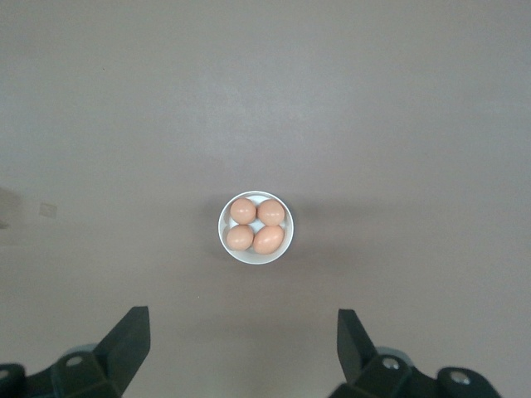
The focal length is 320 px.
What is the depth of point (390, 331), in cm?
58.0
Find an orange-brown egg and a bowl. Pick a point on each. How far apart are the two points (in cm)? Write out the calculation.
Orange-brown egg: at (241, 236), depth ≈ 50.2 cm
Bowl: at (250, 256), depth ≈ 52.0 cm
Gap in the image plane ≈ 3.7 cm
Depth gap = 52.0 - 50.2 = 1.8 cm
Distance = sqrt(gap in the image plane^2 + depth gap^2) = sqrt(3.7^2 + 1.8^2) = 4.1 cm
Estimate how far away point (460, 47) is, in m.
0.509
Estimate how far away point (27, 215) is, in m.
0.558
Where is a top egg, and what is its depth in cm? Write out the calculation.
Position in the image: (242, 209)
Edges: (234, 202), (252, 220)
Size in the image = sqrt((252 - 234)^2 + (220 - 202)^2) = 25 px
Physical size ≈ 4.1 cm
Distance = focal length * physical size / size in the image = 320 * 4.1 / 25 = 52.5 cm
